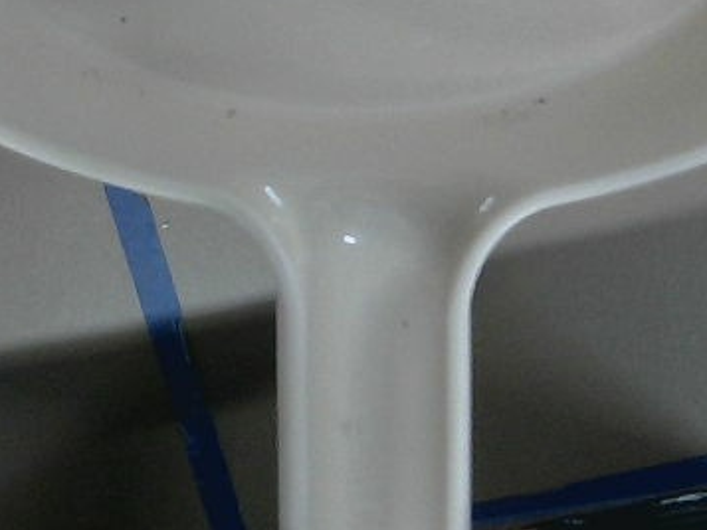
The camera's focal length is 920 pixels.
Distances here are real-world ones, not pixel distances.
Can you estimate how far point (353,503) is from point (636,515)? 138 mm
Which is nearer in depth, point (636,515) or point (438,147)? That would be point (438,147).
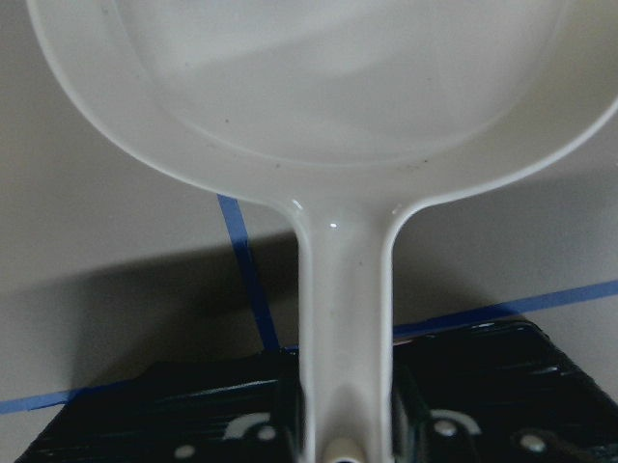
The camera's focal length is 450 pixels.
Can you estimate how far point (174,74) is from point (507,82)? 144 mm
Which is nearer in depth, point (229,260) or point (573,121)? That would be point (573,121).
